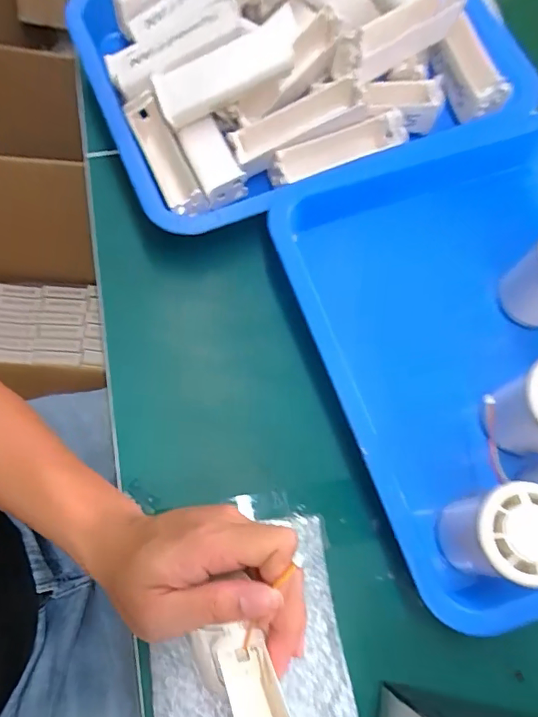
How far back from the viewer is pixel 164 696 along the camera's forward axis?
26.1 cm

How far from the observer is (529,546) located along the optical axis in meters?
0.28

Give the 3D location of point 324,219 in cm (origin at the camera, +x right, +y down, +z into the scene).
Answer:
(3.8, -10.4, 40.3)

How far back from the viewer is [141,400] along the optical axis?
0.37 metres

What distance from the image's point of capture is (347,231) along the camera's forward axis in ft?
1.36

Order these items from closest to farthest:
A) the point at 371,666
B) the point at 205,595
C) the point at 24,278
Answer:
1. the point at 205,595
2. the point at 371,666
3. the point at 24,278

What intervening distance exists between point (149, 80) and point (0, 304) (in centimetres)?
82.3

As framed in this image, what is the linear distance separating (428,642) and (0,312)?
3.448 ft

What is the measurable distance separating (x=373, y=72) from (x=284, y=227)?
0.13 meters

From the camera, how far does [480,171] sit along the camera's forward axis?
1.424ft

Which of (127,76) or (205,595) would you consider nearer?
(205,595)

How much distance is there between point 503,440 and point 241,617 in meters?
0.23

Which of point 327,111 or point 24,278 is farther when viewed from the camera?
point 24,278

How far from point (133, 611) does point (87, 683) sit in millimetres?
247

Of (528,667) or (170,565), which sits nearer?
(170,565)

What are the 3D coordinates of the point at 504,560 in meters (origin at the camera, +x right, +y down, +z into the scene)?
(0.131, 0.117, 0.276)

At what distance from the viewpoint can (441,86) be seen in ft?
1.42

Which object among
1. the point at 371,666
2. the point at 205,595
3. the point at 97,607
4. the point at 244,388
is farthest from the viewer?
the point at 97,607

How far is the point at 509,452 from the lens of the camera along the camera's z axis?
357 mm

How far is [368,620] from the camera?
1.008ft

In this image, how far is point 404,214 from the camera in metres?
0.43

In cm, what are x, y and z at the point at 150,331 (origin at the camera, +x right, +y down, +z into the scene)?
(-9.7, -1.9, 37.7)

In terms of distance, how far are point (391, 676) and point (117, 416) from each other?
0.877 feet
